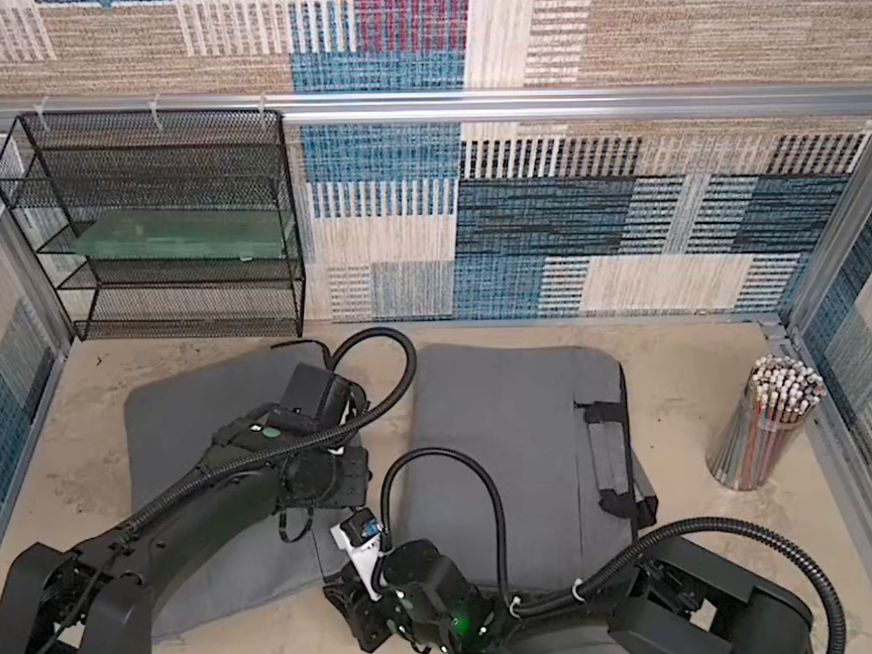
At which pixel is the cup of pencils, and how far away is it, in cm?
(779, 394), 90.0 cm
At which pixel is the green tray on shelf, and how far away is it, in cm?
(187, 236), 95.1 cm
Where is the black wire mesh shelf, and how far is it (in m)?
(150, 223), 0.996 m
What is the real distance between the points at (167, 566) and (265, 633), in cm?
42.9
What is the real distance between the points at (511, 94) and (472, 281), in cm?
31.7
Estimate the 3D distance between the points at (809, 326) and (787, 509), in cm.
38.2
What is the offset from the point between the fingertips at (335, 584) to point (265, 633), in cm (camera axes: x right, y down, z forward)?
-8.2, 5.6, -0.8
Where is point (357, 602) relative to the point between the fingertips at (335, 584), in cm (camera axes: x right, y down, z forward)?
3.3, -0.6, -10.0
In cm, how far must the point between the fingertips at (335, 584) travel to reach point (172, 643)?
20.4
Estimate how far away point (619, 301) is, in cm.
125.6
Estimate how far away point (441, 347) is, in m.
1.205
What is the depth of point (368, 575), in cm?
81.1
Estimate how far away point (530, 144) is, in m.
1.034
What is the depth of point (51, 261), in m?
1.159
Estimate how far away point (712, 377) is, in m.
1.193
